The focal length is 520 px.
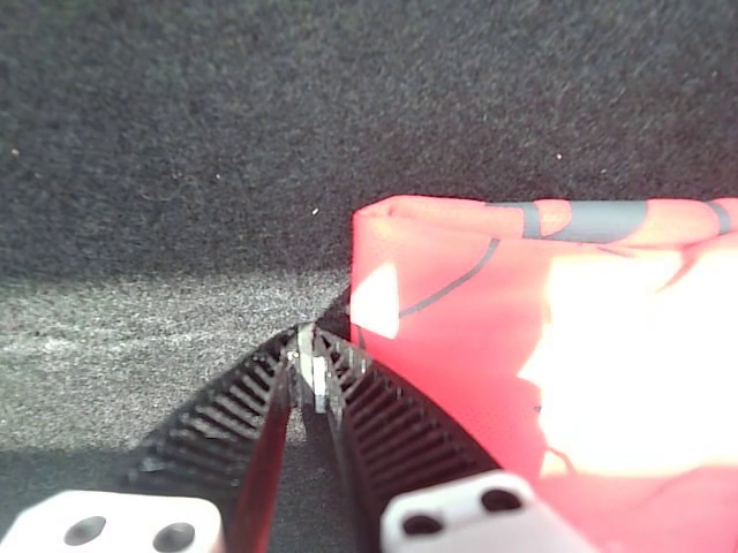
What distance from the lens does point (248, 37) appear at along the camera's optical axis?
115 millimetres

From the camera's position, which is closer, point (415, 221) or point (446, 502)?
point (446, 502)

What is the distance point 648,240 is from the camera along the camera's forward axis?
5.02 inches

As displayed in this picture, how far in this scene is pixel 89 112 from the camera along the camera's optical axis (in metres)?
0.122

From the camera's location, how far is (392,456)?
0.089 m

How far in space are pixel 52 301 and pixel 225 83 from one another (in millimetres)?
77

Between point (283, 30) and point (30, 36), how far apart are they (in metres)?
0.055

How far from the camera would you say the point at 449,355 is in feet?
0.434

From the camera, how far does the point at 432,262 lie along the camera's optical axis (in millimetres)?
126

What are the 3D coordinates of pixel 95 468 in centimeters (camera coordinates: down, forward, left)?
(6.5, 17.1, 8.5)

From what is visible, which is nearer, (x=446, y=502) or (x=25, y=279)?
(x=446, y=502)

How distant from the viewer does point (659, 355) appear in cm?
13.4

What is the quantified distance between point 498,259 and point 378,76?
0.168 ft

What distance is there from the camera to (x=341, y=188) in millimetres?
131

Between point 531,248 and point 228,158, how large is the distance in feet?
0.249

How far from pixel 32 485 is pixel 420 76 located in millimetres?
176

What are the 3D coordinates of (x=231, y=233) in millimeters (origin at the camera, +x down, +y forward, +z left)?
(-9, 136, 32)

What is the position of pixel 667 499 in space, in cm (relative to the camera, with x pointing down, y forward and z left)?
(6.6, 14.9, -8.8)

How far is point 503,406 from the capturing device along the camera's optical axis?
0.137 metres

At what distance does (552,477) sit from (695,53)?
0.363ft

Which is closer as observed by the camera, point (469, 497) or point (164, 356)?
point (469, 497)
